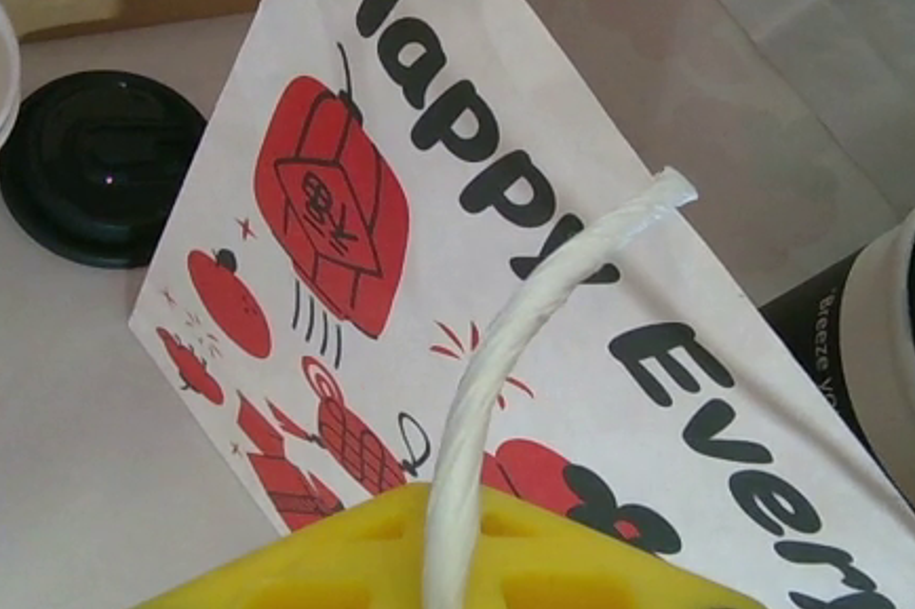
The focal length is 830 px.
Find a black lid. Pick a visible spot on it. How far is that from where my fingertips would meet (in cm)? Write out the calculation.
Where the fingertips would meet: at (442, 528), depth ≈ 9.4 cm
Black lid: at (102, 146), depth ≈ 33.3 cm
Forward = object depth − fingertip depth = 33.3 − 9.4 = 23.9 cm
Right of the fingertips ≈ -13.3 cm
Down from the fingertips ≈ -6.5 cm
Total distance = √(forward² + right² + down²) = √(23.9² + (-13.3)² + (-6.5)²) = 28.1 cm
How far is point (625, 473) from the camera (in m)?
0.155
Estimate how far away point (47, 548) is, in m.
0.289
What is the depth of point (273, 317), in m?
0.224
